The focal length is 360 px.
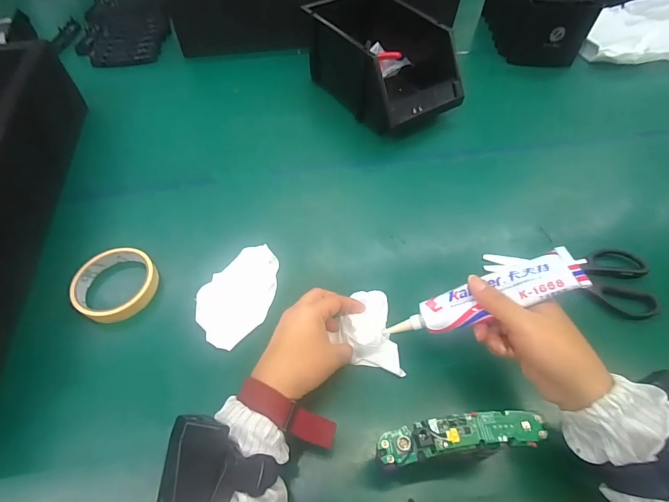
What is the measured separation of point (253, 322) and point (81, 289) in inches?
8.03

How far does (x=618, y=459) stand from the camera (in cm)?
25.8

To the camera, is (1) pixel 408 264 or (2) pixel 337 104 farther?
(2) pixel 337 104

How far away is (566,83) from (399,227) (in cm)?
48.0

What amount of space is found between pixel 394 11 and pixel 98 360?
28.07 inches

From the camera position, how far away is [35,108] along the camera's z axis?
19.16 inches

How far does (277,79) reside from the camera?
0.681m

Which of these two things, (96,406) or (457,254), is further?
(457,254)

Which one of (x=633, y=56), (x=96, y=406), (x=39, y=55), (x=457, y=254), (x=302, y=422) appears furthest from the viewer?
(x=633, y=56)

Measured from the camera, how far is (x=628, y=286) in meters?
0.427

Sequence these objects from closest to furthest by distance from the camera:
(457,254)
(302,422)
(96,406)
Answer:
1. (302,422)
2. (96,406)
3. (457,254)

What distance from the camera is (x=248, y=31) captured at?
0.696 m

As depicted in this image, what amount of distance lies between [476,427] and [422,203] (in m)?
0.312

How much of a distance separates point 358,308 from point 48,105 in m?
0.522

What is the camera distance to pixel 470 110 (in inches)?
24.18

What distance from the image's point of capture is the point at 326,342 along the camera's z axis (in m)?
0.324

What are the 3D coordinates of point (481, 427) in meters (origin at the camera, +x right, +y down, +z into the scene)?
(0.105, 0.126, 0.260)

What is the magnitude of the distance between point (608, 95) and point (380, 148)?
1.390 ft

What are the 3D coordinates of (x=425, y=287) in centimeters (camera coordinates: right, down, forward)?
(11.0, 4.4, 43.8)

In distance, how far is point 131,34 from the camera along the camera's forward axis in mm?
766

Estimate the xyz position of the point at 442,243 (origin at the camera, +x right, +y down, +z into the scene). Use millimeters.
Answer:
(140, -9, 470)

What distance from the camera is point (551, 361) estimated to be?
11.14 inches
